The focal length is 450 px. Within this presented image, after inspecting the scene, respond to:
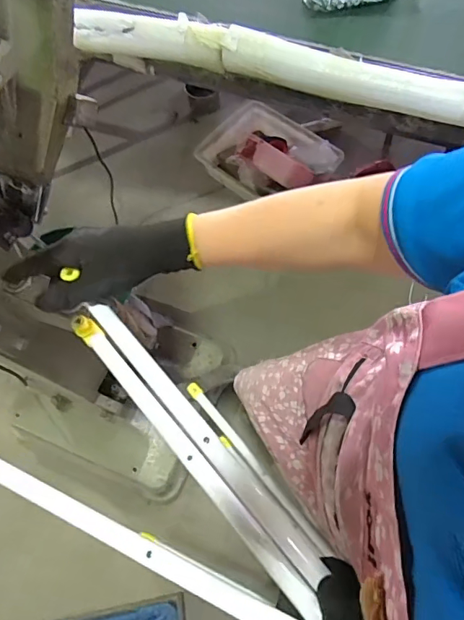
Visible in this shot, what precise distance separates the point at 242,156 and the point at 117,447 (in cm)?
106.8

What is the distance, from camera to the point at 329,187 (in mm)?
369

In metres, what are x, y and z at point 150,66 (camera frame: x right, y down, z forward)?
(-0.165, -0.511, 0.931)

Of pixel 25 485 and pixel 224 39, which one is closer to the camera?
pixel 25 485

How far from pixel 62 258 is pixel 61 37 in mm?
190

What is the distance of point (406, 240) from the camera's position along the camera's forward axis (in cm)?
30.1

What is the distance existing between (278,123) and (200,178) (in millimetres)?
416

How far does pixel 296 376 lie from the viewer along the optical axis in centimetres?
69.9

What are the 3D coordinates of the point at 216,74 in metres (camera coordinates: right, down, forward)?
(-0.026, -0.480, 0.892)

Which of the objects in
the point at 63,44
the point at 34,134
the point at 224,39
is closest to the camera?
the point at 63,44

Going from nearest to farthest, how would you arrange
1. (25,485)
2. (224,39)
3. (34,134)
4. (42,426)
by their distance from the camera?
(34,134)
(25,485)
(224,39)
(42,426)

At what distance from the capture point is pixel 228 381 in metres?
1.293

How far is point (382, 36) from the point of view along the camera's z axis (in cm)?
92.4

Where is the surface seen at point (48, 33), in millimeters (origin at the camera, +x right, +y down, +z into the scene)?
(-111, -171, 278)

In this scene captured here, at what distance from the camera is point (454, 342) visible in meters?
0.216

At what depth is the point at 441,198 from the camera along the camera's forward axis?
0.920 feet

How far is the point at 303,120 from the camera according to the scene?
5.921 ft

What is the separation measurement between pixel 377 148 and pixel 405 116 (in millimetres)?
1102

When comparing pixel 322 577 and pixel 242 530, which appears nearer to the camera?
pixel 322 577

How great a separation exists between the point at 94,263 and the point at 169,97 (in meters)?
1.811

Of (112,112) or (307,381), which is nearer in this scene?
(307,381)

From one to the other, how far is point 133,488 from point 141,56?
43.05 inches

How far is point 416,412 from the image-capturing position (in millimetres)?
221
